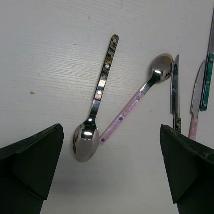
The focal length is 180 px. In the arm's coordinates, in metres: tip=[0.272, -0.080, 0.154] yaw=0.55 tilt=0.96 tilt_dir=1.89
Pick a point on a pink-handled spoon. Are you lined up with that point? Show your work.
Pink-handled spoon: at (133, 101)
Spot straight below the gripper: (88, 122)
Offset right in the picture ≈ 0.077 m
Offset up in the picture ≈ 0.034 m
Picture right, in the arm's axes = (cos(yaw), sin(yaw)) = (cos(0.55), sin(0.55)) = (0.853, 0.523)
Picture up, in the arm's axes = (-sin(yaw), cos(yaw)) = (-0.523, 0.853)
Move = offset right × picture right + offset up × picture up = 0.077 × (0.853, 0.523) + 0.034 × (-0.523, 0.853) = (0.048, 0.069) m
Goal = tip + move = (0.272, -0.080) + (0.048, 0.069) = (0.320, -0.011) m
Length of the move = √(0.048² + 0.069²) = 0.084 m
Lined up (within 0.02 m)? 0.084 ≥ 0.02, so no
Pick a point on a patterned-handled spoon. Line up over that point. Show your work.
Patterned-handled spoon: at (98, 91)
Spot straight below the gripper: (88, 122)
Offset right in the picture ≈ 0.016 m
Offset up in the picture ≈ 0.049 m
Picture right, in the arm's axes = (cos(yaw), sin(yaw)) = (cos(0.55), sin(0.55)) = (0.853, 0.523)
Picture up, in the arm's axes = (-sin(yaw), cos(yaw)) = (-0.523, 0.853)
Move = offset right × picture right + offset up × picture up = 0.016 × (0.853, 0.523) + 0.049 × (-0.523, 0.853) = (-0.012, 0.050) m
Goal = tip + move = (0.272, -0.080) + (-0.012, 0.050) = (0.260, -0.030) m
Length of the move = √((-0.012)² + 0.050²) = 0.051 m
Already lined up (within 0.02 m)? 0.051 ≥ 0.02, so no
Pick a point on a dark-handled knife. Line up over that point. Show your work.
Dark-handled knife: at (175, 89)
Spot straight below the gripper: (88, 122)
Offset right in the picture ≈ 0.161 m
Offset up in the picture ≈ 0.058 m
Picture right, in the arm's axes = (cos(yaw), sin(yaw)) = (cos(0.55), sin(0.55)) = (0.853, 0.523)
Picture up, in the arm's axes = (-sin(yaw), cos(yaw)) = (-0.523, 0.853)
Move = offset right × picture right + offset up × picture up = 0.161 × (0.853, 0.523) + 0.058 × (-0.523, 0.853) = (0.107, 0.134) m
Goal = tip + move = (0.272, -0.080) + (0.107, 0.134) = (0.379, 0.054) m
Length of the move = √(0.107² + 0.134²) = 0.171 m
Already lined up (within 0.02 m)? 0.171 ≥ 0.02, so no
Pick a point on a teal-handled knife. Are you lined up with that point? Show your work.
Teal-handled knife: at (209, 62)
Spot straight below the gripper: (88, 122)
Offset right in the picture ≈ 0.237 m
Offset up in the picture ≈ 0.115 m
Picture right, in the arm's axes = (cos(yaw), sin(yaw)) = (cos(0.55), sin(0.55)) = (0.853, 0.523)
Picture up, in the arm's axes = (-sin(yaw), cos(yaw)) = (-0.523, 0.853)
Move = offset right × picture right + offset up × picture up = 0.237 × (0.853, 0.523) + 0.115 × (-0.523, 0.853) = (0.142, 0.222) m
Goal = tip + move = (0.272, -0.080) + (0.142, 0.222) = (0.414, 0.142) m
Length of the move = √(0.142² + 0.222²) = 0.264 m
Lined up (within 0.02 m)? 0.264 ≥ 0.02, so no
